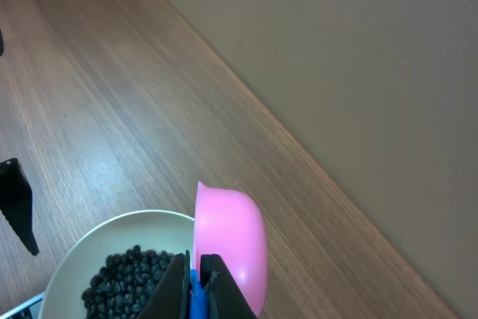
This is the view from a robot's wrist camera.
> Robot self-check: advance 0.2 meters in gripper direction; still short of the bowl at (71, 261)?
nope
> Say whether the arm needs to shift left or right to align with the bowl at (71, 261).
left
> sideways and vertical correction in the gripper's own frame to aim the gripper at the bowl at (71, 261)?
left: 0.107 meters, down: 0.107 meters
